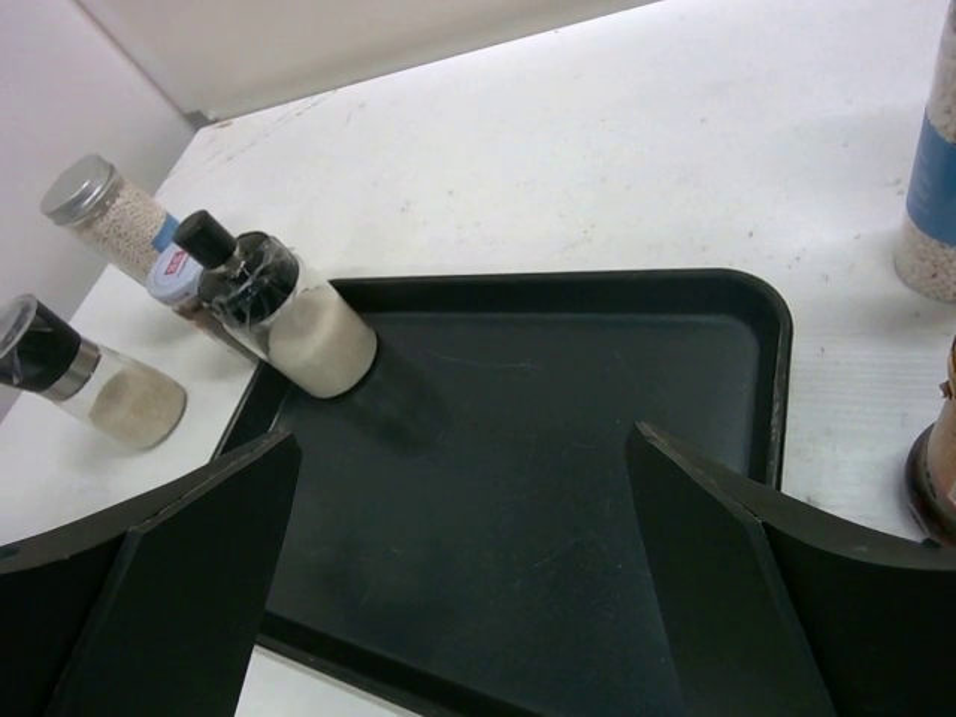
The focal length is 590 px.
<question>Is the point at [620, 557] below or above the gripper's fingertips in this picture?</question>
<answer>below</answer>
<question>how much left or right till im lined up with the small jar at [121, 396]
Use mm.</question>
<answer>left 260</answer>
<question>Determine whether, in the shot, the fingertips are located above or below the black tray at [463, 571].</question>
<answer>above</answer>
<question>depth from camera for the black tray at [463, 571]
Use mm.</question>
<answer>303</answer>
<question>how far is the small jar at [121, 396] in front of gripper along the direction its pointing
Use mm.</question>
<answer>180</answer>
